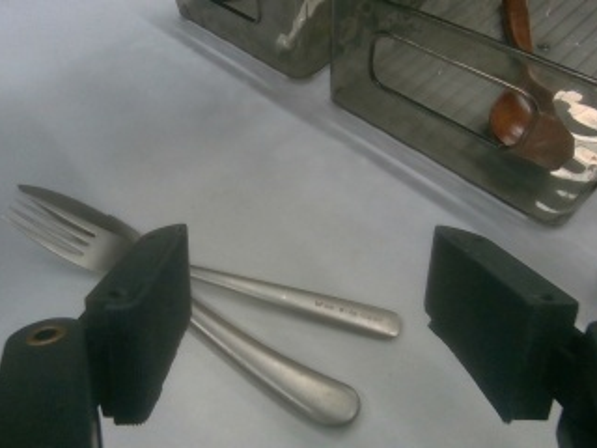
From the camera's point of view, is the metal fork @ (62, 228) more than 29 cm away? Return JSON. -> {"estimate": false}
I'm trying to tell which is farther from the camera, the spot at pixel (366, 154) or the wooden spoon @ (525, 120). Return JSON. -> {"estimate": "spot at pixel (366, 154)"}
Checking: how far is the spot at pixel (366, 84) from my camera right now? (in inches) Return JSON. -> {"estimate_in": 9.0}
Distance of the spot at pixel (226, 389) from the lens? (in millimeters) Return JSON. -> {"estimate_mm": 168}
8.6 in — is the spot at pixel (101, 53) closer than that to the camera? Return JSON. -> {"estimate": false}
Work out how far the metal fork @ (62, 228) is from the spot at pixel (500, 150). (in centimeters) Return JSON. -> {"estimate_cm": 22.0}
